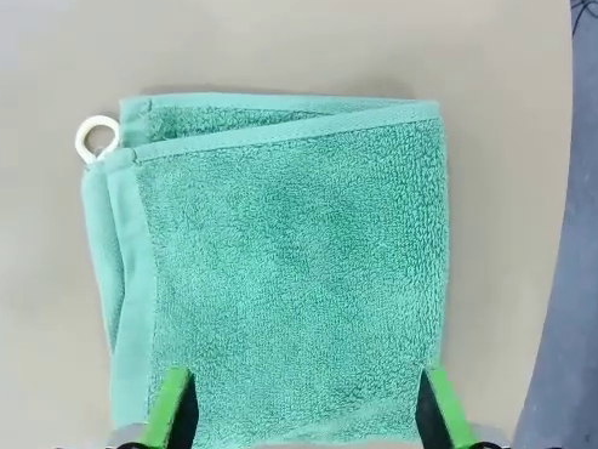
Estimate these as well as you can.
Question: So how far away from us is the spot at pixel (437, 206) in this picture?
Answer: Maybe 190 mm.

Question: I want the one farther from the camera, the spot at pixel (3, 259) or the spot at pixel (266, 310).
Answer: The spot at pixel (3, 259) is deeper.

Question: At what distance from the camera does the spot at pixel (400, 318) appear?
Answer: I'd say 200 mm.

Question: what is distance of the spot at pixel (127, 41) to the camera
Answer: That's 213 mm.

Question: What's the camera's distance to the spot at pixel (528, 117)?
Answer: The depth is 196 mm.

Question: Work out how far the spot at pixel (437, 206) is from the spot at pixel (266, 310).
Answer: Roughly 94 mm in a straight line.

